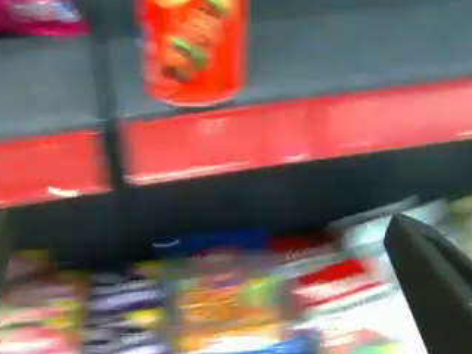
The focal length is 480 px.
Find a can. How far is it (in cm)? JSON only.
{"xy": [191, 6], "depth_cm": 26.8}
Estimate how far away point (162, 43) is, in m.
0.289
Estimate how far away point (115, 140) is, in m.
0.304
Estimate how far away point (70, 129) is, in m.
0.293
